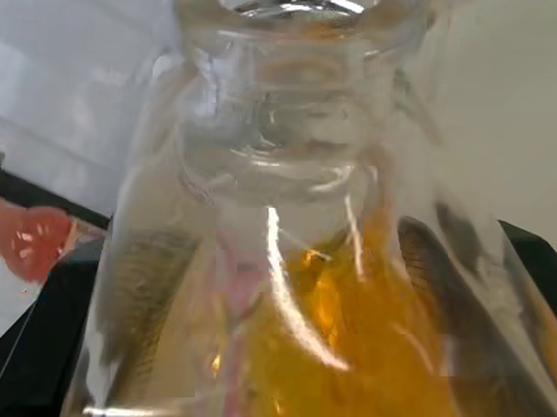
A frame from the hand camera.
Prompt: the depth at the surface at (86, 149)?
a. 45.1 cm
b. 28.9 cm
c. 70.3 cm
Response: c.

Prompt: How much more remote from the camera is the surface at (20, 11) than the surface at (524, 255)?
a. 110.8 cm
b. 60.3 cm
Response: b.

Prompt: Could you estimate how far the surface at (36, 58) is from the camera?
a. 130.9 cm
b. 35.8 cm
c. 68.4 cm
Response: c.

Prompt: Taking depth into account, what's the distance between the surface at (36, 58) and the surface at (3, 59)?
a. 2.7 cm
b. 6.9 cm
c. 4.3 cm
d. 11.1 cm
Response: c.

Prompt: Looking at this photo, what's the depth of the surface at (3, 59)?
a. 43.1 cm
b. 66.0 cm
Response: b.

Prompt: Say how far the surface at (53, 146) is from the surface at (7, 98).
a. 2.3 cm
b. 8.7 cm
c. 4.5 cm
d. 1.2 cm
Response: b.

